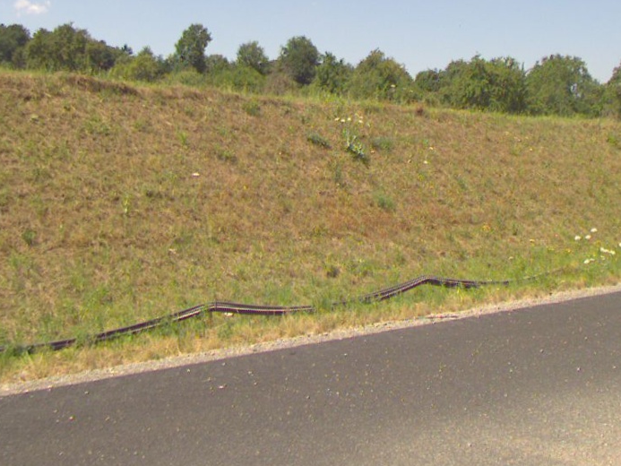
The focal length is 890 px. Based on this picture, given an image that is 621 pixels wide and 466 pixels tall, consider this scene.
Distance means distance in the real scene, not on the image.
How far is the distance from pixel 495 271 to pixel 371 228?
6.85 feet

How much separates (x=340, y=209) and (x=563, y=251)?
461 cm

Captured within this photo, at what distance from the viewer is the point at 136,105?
1474cm

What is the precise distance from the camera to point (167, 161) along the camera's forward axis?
13696 millimetres

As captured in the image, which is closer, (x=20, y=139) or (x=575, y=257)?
(x=20, y=139)

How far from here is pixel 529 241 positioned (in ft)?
55.9

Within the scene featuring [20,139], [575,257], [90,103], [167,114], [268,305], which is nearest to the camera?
[268,305]

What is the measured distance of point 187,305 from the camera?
34.2ft

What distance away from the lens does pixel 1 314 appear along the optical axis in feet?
30.4

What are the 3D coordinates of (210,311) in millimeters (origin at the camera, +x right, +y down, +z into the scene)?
(-1166, 866, 10262)

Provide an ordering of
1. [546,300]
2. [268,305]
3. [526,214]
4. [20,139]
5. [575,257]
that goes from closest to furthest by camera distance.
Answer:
[268,305], [546,300], [20,139], [575,257], [526,214]

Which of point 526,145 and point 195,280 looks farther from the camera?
point 526,145

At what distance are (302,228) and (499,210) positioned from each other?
17.7ft

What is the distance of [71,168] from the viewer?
12.4 meters

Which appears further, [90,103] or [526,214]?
[526,214]

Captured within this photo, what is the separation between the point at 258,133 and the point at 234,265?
451 centimetres

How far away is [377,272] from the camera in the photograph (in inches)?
524

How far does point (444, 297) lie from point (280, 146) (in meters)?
5.48

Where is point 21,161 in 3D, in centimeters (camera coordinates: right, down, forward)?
(-399, -95, 1201)

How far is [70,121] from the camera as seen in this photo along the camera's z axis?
44.0 feet

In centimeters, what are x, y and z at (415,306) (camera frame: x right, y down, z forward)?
(118, 80, 1036)

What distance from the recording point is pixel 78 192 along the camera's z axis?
12.0 metres

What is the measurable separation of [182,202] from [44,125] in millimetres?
2379
